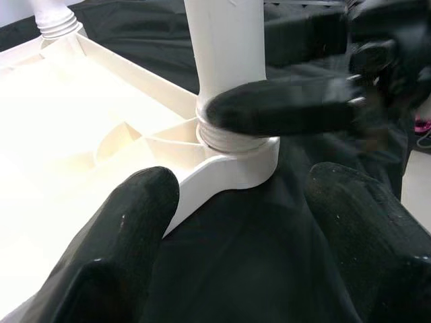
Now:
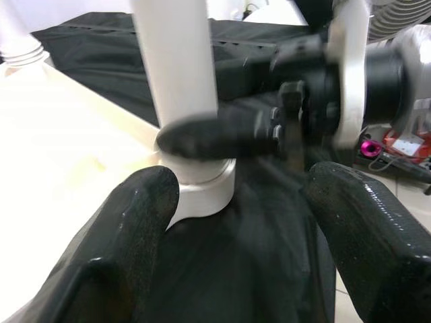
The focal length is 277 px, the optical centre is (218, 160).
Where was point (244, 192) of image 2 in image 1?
[290, 163]
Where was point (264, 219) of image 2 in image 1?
hidden
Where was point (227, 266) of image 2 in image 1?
[270, 244]
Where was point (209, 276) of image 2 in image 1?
[251, 253]
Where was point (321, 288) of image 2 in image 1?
hidden
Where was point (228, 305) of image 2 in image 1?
[272, 286]
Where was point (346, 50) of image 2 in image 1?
out of view
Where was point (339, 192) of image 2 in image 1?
on the gripper
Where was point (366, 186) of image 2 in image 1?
on the gripper
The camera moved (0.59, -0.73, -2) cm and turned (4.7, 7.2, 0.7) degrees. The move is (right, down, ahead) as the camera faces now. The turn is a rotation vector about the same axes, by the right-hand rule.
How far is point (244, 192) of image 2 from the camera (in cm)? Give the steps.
In image 1: (290, 163)
Lens distortion: small
With the camera's turn undone = (290, 163) rotated by (-4.7, -7.2, -0.7) degrees = (254, 185)
Parallax in x = 254 - 244 = 10 px
Pixels from centre = 254 - 218 = 36 px
Depth = (focal length · move right - pixels from centre · move ahead) / parallax = (277 · 0.59 - 36 · (-2)) / 10 = (163.43 - (-72)) / 10 = 235.43 / 10 = 23.5 cm
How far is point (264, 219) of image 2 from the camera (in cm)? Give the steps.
In image 1: hidden, so can't triangulate
Depth ≈ 21.2 cm
